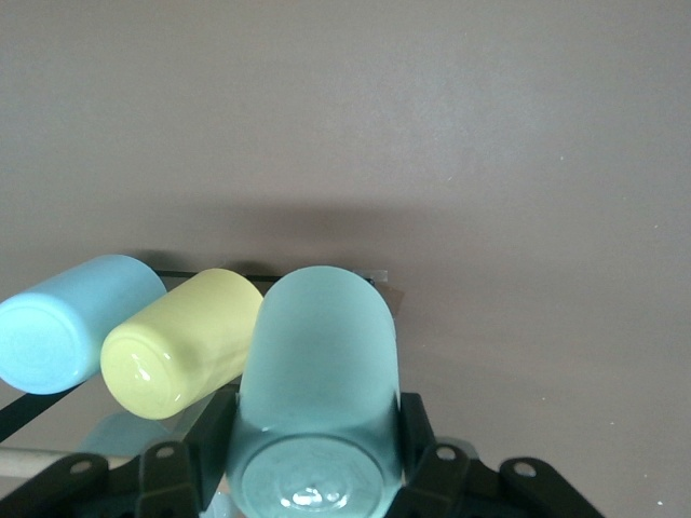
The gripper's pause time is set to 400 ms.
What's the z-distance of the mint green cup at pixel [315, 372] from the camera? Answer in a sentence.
The camera sees the mint green cup at pixel [315, 372] at a depth of 140 millimeters.

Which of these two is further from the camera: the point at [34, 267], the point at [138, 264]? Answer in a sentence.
Comparing the point at [138, 264] and the point at [34, 267], the more distant object is the point at [34, 267].

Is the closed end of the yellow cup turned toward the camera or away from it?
The closed end of the yellow cup is turned toward the camera.

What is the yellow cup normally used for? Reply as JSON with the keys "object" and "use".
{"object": "yellow cup", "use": "holding drinks"}

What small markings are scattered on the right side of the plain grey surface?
tiny white specks

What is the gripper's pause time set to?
The gripper's pause time is set to 400 ms.

